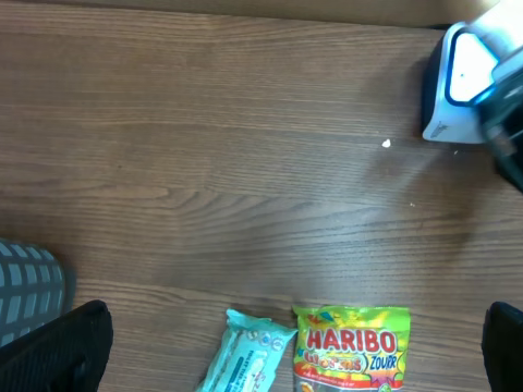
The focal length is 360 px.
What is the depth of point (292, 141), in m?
0.467
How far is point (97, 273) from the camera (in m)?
0.444
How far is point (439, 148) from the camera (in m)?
0.462
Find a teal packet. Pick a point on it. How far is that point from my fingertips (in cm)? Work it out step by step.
Where the fingertips would meet: at (288, 321), depth ≈ 9.5 cm
Teal packet: at (241, 371), depth ≈ 38.9 cm
Ahead = object depth − fingertip depth = 38.9 − 9.5 = 29.4 cm
Right of the fingertips ≈ -5.5 cm
Down from the fingertips ≈ 16.0 cm
Distance = √(ahead² + right² + down²) = √(29.4² + (-5.5)² + 16.0²) = 33.9 cm
